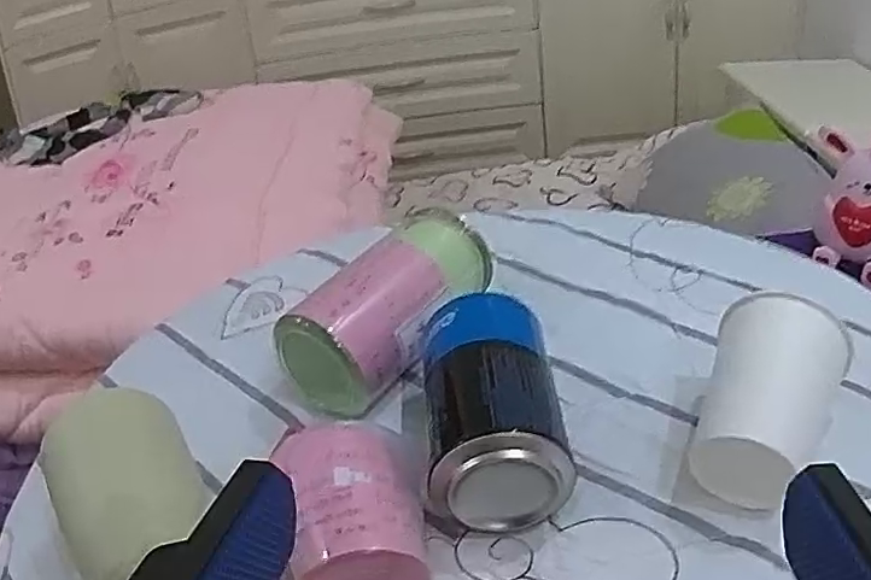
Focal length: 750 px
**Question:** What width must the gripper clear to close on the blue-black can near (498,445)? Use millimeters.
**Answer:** Looks like 58 millimeters.

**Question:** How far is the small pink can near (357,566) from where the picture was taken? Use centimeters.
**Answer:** About 26.1 centimeters.

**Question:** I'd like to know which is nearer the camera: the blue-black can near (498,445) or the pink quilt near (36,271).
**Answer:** It looks like the blue-black can is nearer.

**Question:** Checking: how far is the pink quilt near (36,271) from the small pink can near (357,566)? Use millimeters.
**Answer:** Just about 885 millimeters.

